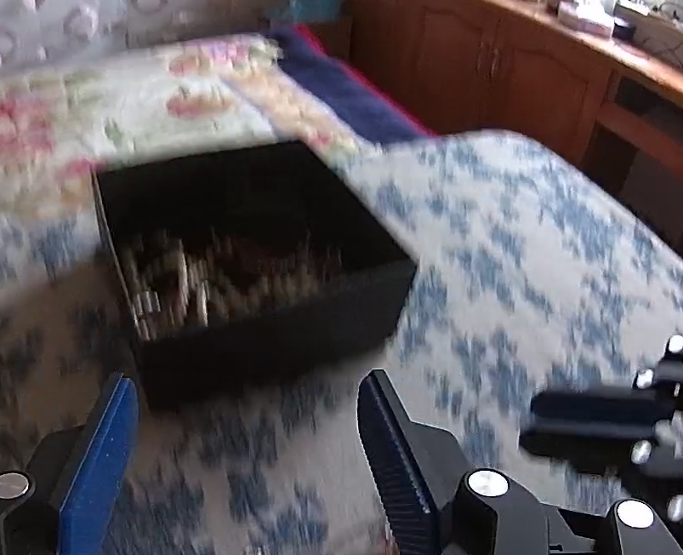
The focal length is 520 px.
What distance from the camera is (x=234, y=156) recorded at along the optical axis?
29.1 cm

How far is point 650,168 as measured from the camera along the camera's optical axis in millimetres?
1491

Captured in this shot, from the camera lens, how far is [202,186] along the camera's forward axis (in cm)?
29.1

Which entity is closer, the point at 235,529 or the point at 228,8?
the point at 235,529

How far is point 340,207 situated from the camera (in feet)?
0.92

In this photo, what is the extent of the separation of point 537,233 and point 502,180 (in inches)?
2.75

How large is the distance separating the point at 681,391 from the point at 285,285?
20.0cm

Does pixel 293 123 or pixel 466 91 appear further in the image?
pixel 466 91

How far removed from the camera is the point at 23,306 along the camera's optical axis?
244 millimetres

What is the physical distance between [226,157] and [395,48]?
1.64 m

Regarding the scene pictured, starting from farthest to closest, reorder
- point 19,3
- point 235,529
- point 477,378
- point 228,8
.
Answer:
point 228,8
point 19,3
point 477,378
point 235,529

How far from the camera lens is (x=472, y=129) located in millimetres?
1594

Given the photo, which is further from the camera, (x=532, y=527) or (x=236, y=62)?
(x=236, y=62)

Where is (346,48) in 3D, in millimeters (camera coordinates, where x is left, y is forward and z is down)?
(-42, 1878, -873)

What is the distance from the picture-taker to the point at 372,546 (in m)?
0.19

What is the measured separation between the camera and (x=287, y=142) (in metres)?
0.30

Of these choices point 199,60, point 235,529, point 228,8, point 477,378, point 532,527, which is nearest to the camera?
point 532,527

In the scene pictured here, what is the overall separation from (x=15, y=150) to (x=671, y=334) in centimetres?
104.2

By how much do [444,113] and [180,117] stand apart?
3.155 ft

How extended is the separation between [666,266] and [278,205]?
0.32 metres

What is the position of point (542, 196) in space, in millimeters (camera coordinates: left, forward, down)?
(-172, 417, -66)

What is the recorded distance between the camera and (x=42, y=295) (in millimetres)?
252

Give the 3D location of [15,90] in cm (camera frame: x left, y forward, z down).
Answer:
(76.0, 101.0, -44.6)
